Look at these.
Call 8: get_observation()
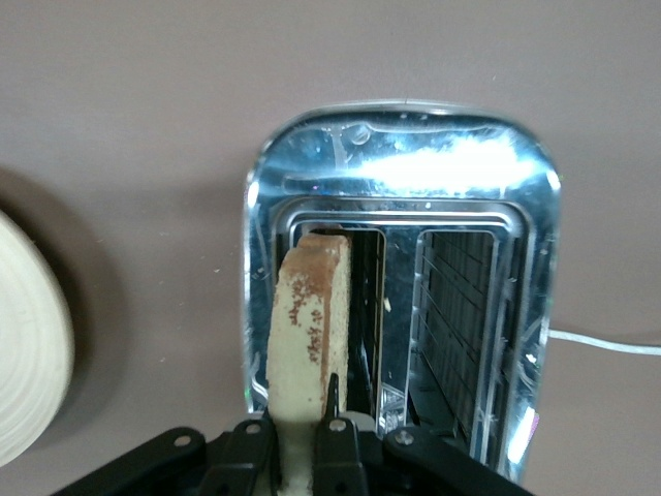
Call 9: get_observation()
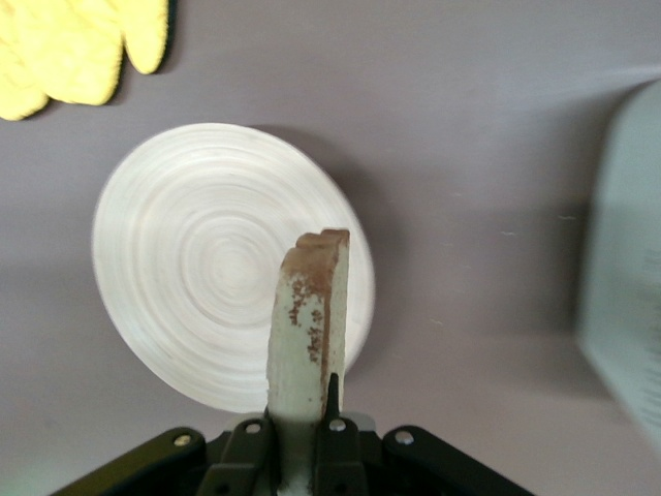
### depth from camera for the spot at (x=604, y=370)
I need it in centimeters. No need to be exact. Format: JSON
{"result_cm": 30}

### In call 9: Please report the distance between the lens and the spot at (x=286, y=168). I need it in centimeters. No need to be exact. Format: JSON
{"result_cm": 36}

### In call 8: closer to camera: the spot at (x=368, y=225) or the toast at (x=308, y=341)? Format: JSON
{"result": "toast at (x=308, y=341)"}

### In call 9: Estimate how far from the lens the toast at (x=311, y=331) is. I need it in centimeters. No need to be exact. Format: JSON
{"result_cm": 12}

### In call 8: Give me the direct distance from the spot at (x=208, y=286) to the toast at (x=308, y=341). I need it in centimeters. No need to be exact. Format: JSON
{"result_cm": 28}

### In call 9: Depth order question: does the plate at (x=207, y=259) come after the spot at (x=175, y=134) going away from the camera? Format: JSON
{"result": true}

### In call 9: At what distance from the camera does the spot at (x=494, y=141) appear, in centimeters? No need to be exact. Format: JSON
{"result_cm": 34}

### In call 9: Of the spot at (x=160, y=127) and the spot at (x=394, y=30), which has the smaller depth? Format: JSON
{"result": "spot at (x=394, y=30)"}

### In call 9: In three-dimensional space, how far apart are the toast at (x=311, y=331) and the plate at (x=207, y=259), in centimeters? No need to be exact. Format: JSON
{"result_cm": 34}

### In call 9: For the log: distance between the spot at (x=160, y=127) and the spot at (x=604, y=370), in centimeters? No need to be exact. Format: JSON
{"result_cm": 46}

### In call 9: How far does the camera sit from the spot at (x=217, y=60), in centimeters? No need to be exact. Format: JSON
{"result_cm": 39}

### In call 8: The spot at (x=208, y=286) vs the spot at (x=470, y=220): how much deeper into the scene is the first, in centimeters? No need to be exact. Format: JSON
{"result_cm": 19}

